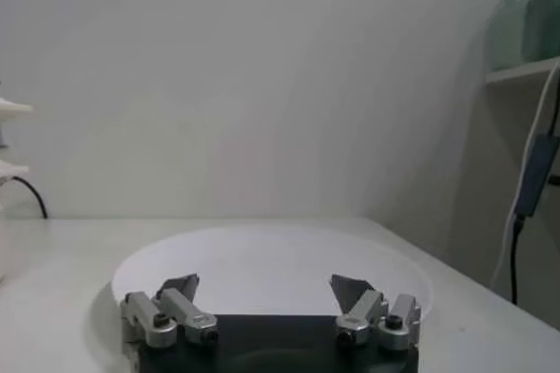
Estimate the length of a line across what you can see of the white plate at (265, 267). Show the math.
True size ~ 30.8 cm
Opposite edges: (119, 267), (423, 272)
Size in pixels = sqrt((423 - 119)**2 + (272 - 267)**2) = 304 px
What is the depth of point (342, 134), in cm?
71.3
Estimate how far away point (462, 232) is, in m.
0.779
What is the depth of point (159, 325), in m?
0.144
